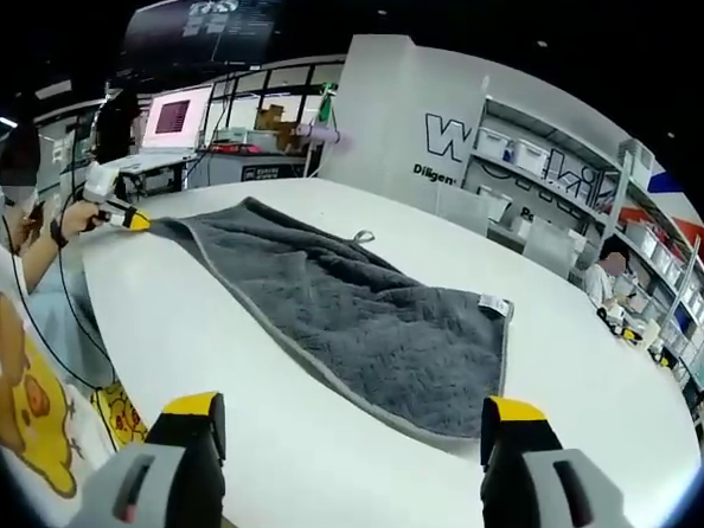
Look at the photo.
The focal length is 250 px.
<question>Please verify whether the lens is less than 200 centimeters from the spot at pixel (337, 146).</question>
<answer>no</answer>
